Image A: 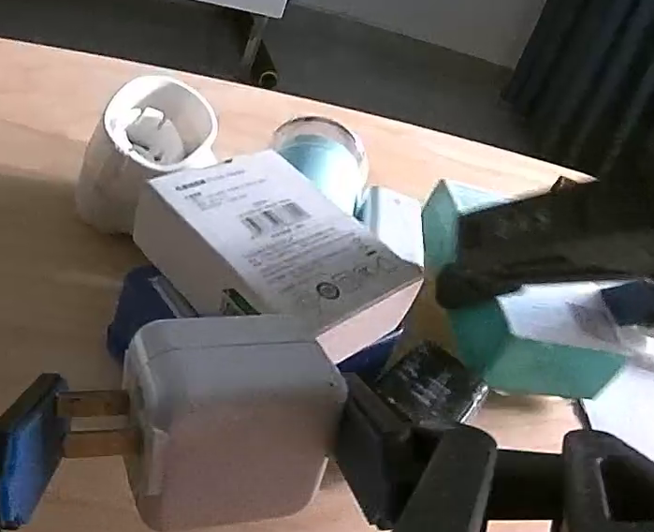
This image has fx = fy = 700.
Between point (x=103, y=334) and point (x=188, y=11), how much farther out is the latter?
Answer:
126.4 cm.
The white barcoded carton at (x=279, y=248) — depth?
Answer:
20.7 cm.
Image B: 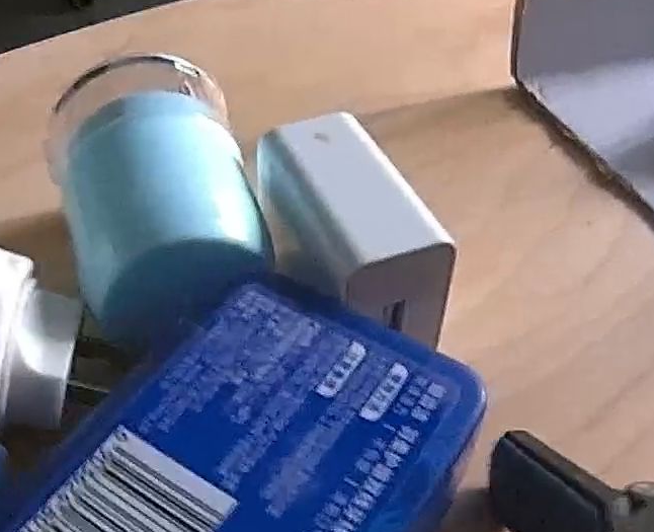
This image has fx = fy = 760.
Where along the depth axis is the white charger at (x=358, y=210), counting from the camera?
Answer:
14.4 cm.
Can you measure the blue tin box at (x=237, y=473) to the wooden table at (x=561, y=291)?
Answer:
10.9 cm.
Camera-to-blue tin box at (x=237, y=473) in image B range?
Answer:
11.1 cm.
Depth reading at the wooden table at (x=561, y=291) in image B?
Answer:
18.7 cm.
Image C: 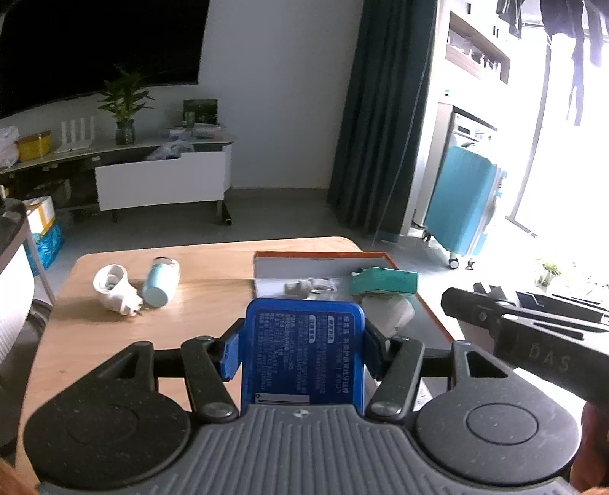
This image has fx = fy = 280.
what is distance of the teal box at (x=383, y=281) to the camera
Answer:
34.6 cm.
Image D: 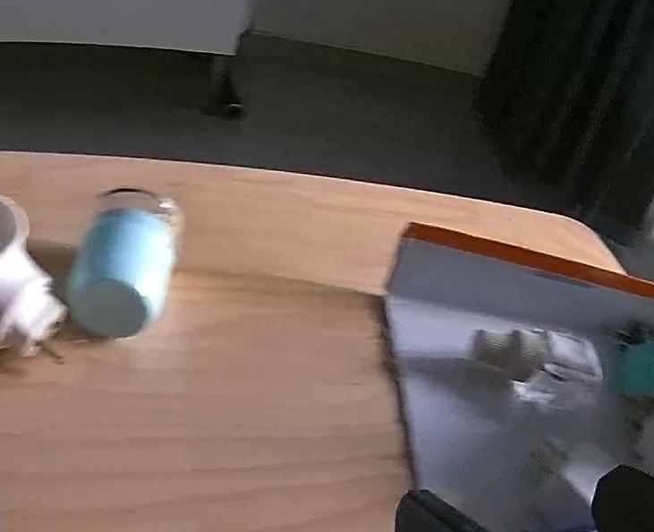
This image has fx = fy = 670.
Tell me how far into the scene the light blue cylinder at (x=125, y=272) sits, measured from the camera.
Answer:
27.7 cm.
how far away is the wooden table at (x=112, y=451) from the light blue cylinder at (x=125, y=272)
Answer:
7.7 cm.
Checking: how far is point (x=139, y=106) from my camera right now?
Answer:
128.4 cm.
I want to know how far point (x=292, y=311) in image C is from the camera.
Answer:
12.4 cm.
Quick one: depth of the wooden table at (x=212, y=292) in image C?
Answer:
39.9 cm.
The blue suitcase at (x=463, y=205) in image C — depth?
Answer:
124.7 cm.
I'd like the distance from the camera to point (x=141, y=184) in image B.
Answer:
14.6 cm.
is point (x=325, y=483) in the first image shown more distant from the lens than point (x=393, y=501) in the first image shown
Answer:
Yes.
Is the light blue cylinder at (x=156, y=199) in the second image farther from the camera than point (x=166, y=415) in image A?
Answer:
Yes.
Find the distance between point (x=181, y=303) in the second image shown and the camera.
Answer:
14.1 cm.
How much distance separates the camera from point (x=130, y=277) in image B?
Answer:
13.8 cm.
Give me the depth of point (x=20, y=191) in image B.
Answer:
21.2 cm.
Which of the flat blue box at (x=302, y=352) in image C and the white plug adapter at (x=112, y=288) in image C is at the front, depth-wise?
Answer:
The flat blue box.
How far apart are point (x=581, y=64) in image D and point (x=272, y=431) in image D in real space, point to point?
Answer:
124.5 cm.
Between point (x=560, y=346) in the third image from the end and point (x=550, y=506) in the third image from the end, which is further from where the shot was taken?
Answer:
Point (x=560, y=346) in the third image from the end.
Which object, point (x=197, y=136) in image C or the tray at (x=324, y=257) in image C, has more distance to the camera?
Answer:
Point (x=197, y=136) in image C.
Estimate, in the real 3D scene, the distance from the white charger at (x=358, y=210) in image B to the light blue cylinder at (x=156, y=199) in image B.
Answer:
3.9 cm.
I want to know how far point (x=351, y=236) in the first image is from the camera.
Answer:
22.4 cm.
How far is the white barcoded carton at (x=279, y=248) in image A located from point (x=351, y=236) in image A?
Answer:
2.8 cm.
